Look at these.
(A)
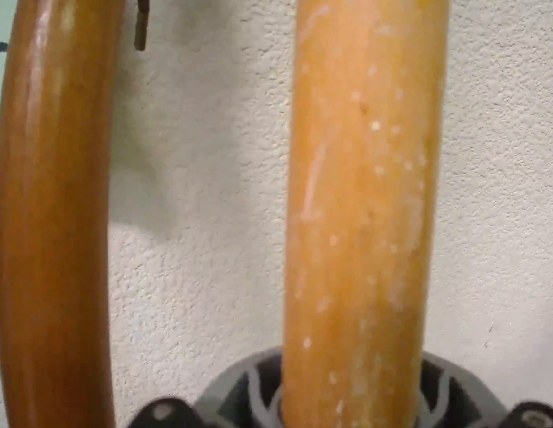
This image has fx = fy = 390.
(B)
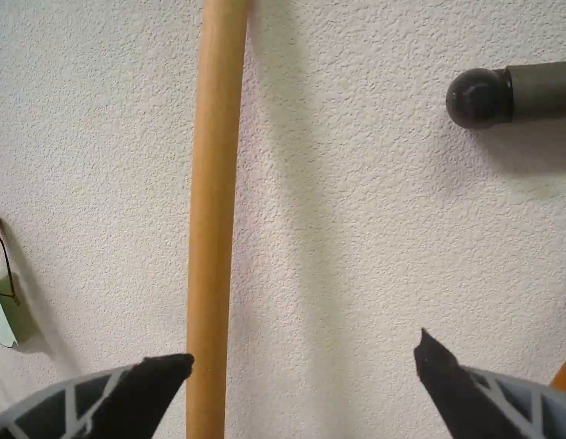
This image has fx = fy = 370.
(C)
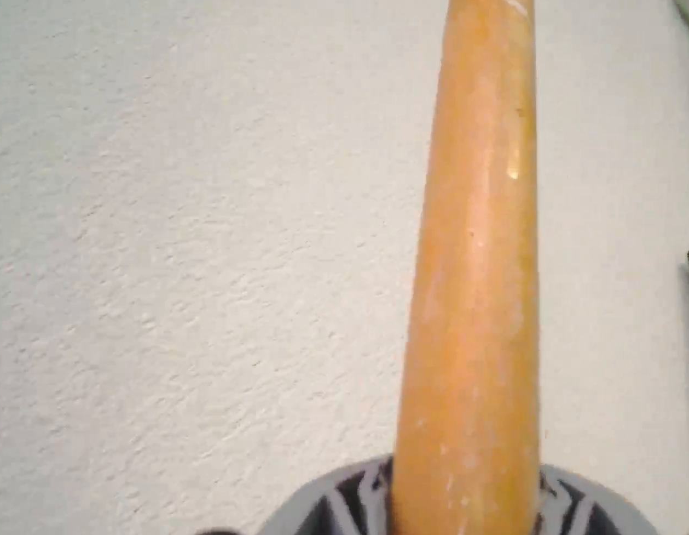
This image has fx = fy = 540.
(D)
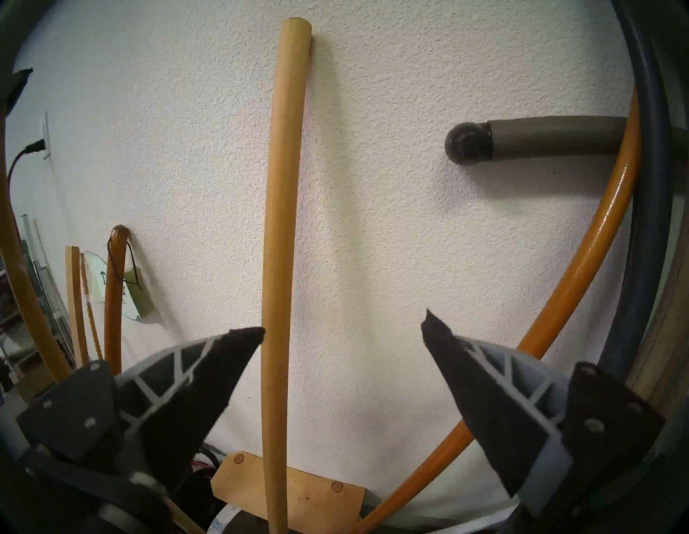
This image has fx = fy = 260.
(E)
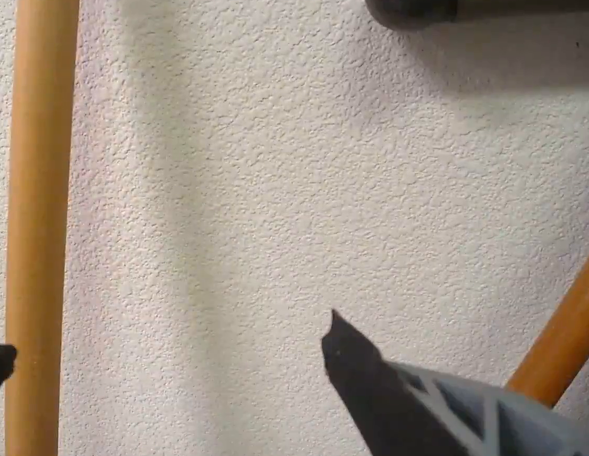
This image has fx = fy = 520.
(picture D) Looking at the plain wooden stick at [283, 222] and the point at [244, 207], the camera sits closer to the plain wooden stick at [283, 222].
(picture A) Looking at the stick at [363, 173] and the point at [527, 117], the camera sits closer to the stick at [363, 173].
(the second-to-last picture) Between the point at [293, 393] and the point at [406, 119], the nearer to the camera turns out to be the point at [406, 119].
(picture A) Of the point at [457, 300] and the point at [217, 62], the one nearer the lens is the point at [217, 62].
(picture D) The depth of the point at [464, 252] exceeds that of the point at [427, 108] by 4 cm.
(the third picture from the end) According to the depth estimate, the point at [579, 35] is 68 cm from the camera.
